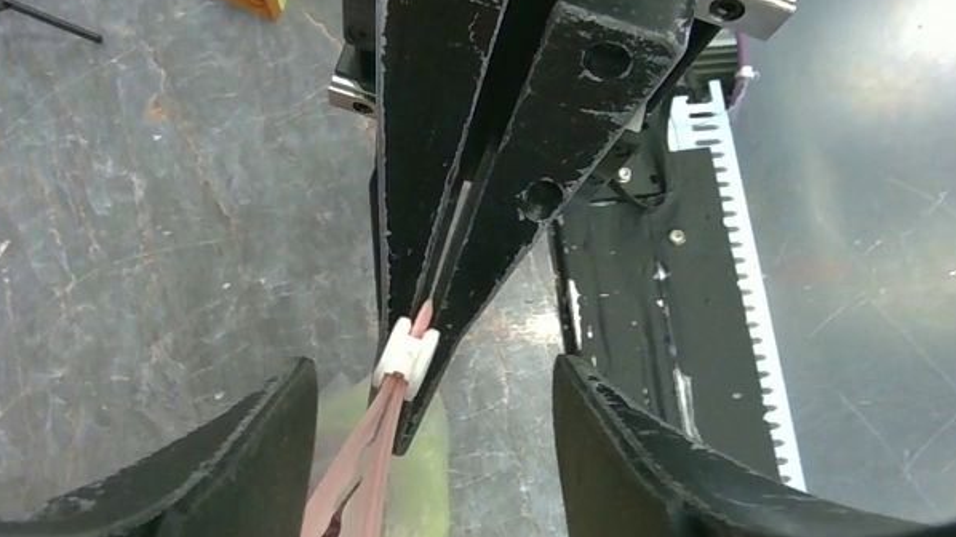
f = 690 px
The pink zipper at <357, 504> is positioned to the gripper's left.
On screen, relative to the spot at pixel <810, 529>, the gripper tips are higher.
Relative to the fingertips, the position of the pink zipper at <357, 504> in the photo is lower.
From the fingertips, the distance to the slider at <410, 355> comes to 0.6 cm.
